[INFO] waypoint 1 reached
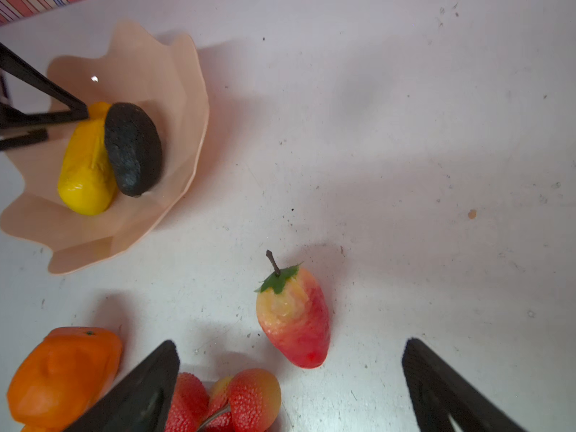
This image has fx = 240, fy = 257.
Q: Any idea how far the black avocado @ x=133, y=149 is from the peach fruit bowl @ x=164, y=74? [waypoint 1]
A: 94 millimeters
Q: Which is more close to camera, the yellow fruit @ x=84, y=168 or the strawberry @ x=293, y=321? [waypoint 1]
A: The strawberry
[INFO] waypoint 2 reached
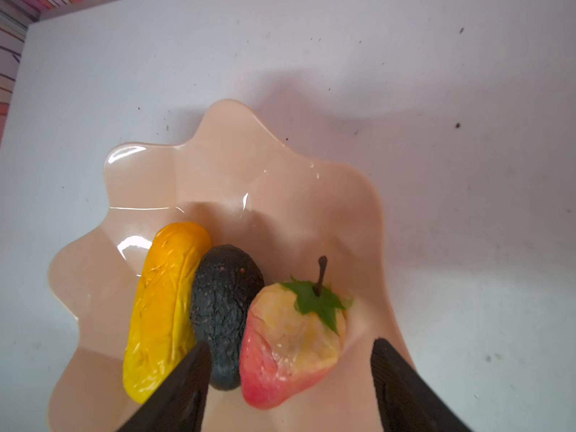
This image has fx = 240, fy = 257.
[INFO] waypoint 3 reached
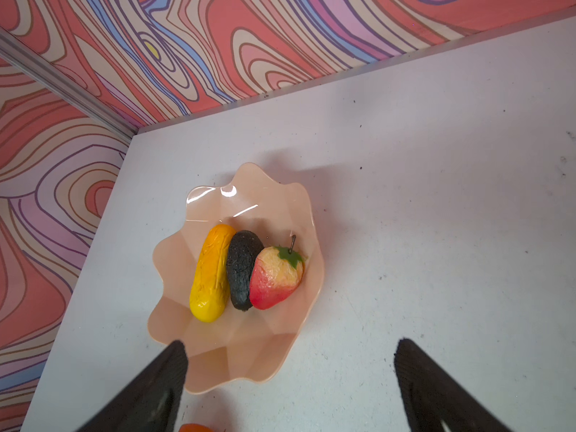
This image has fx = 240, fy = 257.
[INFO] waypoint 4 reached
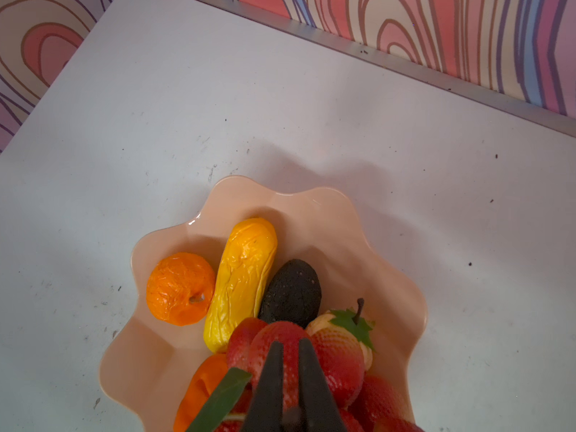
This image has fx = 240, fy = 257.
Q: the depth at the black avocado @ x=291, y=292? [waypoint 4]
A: 203 millimeters
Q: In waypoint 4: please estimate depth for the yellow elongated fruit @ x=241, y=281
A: 209 millimeters
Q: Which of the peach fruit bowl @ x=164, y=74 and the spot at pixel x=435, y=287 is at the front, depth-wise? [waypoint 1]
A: The spot at pixel x=435, y=287
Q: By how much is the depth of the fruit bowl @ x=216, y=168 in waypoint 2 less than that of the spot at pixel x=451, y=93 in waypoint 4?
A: 92 millimeters
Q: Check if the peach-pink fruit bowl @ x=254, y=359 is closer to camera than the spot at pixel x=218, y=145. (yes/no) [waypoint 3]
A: Yes
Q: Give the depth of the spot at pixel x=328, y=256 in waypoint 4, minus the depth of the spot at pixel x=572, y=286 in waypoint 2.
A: 93 millimeters
